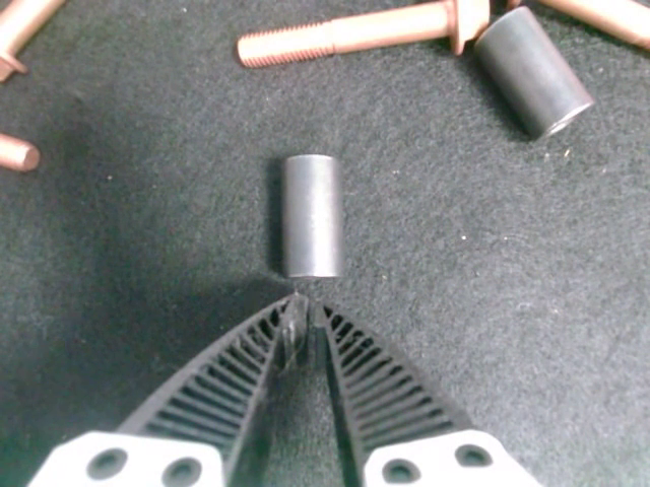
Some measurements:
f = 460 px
What is the distance between the camera and the sleeve at (312, 215)? Tell me briefly.
5.2 inches or so.
the bolt at (355, 35) further than 3 inches from cam
Yes.
In this picture, how far from the camera is pixel (86, 267)? Tell me briefly.
Maybe 5.9 inches.
How far from pixel (86, 267) is the bolt at (355, 35)? Tell me briefly.
Best guess: 4.5 inches.
Looking at this photo, what's the depth of pixel (489, 468)? Tell me briefly.
Roughly 2.9 inches.
Length of the straight line joining the sleeve at (312, 215) and pixel (489, 468)? Tell me briefly.
I'd say 3.1 inches.
how far away is pixel (639, 310) from the camera in this shot
Tell me briefly.
5.4 inches, roughly.
